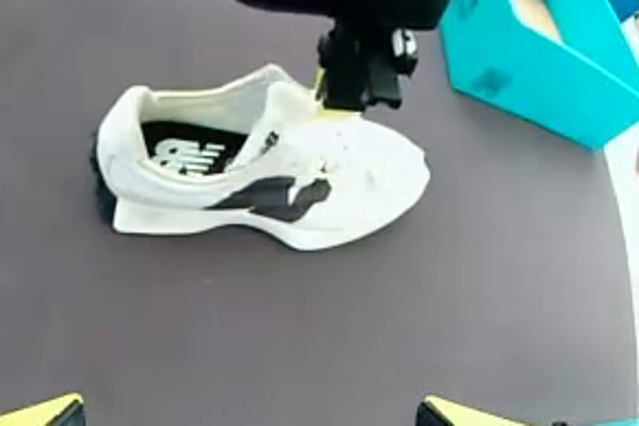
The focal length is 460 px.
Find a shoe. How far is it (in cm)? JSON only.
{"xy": [266, 170], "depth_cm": 31.9}
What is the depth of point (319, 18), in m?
0.511
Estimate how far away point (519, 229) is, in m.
0.476
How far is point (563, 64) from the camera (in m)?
0.434
